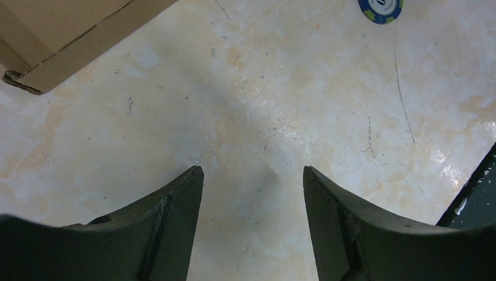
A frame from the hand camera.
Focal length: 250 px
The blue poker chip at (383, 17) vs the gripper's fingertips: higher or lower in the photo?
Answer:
Higher
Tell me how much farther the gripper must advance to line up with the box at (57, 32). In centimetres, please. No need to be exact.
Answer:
6 cm
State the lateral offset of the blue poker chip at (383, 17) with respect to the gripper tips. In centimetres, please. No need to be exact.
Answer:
Right: 10 cm
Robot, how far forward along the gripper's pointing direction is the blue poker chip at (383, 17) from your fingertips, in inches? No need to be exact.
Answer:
5 in
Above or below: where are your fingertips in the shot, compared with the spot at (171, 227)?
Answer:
Above
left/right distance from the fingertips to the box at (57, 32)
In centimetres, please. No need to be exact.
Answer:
Left: 11 cm
